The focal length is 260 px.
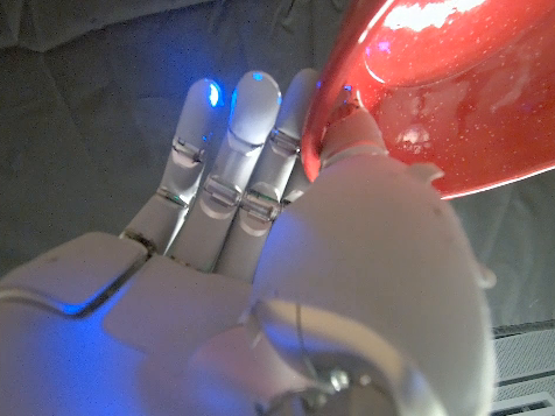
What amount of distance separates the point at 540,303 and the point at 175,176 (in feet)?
3.209

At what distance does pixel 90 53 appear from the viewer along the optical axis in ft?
1.157

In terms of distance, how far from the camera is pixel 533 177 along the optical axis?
0.572 meters

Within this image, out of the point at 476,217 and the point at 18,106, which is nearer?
the point at 18,106

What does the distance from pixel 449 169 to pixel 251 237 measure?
0.126m

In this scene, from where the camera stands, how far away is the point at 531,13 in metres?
0.134

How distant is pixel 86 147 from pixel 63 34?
0.491 feet

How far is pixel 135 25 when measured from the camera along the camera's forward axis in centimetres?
35.0

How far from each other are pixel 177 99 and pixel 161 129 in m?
0.055

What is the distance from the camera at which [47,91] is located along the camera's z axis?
1.192ft

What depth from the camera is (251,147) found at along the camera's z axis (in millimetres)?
106

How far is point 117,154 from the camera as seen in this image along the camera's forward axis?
16.51 inches

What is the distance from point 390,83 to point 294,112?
0.247 feet

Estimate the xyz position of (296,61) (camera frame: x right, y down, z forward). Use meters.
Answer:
(0.026, -0.206, 0.406)

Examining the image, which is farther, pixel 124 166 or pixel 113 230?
pixel 113 230

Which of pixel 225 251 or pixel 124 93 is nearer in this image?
pixel 225 251

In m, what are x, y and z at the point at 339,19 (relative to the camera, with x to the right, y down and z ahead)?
(0.087, -0.252, 0.396)

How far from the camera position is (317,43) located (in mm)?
402

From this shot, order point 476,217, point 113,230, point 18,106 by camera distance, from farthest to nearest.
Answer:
point 476,217 > point 113,230 > point 18,106

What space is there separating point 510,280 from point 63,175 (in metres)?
0.993

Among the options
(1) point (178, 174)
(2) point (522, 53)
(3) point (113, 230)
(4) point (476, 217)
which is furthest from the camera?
(4) point (476, 217)

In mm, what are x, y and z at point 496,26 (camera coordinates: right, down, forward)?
(101, -78, 137)

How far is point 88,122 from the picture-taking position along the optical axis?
1.283ft
